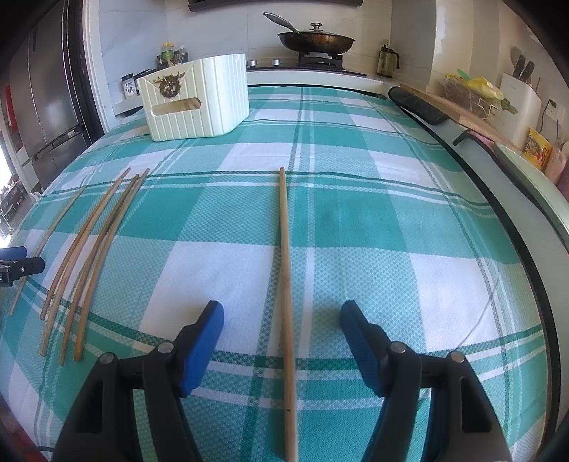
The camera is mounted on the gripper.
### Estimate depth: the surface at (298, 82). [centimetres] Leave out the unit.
54.4

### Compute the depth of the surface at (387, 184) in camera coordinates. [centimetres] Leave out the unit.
20.1

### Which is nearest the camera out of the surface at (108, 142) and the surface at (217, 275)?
surface at (217, 275)

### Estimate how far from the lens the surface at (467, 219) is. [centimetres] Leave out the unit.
16.9

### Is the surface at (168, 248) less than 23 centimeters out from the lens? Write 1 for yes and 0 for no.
1

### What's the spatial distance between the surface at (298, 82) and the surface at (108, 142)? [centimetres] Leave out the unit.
57.1

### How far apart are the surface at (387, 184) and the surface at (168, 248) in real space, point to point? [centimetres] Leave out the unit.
21.2

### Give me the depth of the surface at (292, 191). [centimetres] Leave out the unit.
19.2

